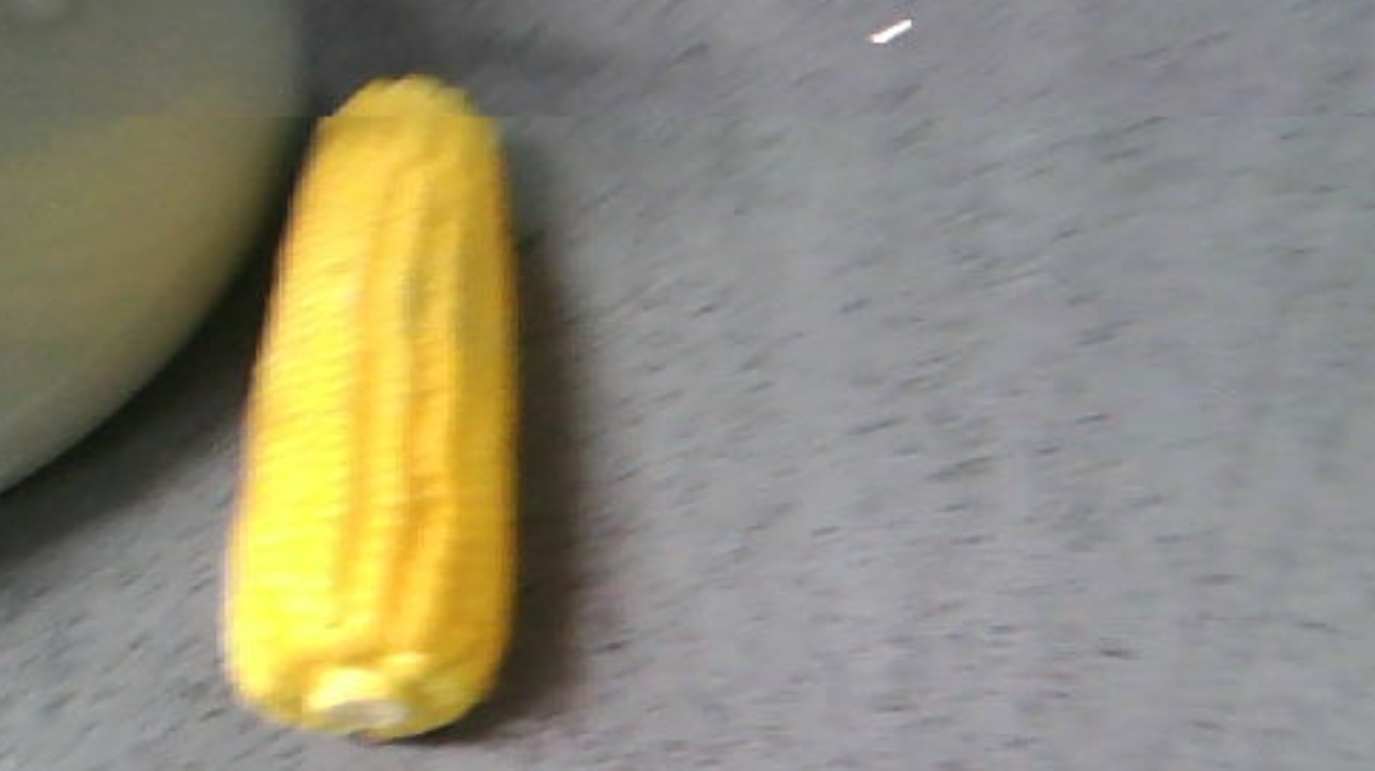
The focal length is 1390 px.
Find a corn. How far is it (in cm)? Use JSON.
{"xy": [374, 519], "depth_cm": 23.9}
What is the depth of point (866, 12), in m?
0.350
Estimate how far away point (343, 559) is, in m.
0.234
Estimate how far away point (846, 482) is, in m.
0.283
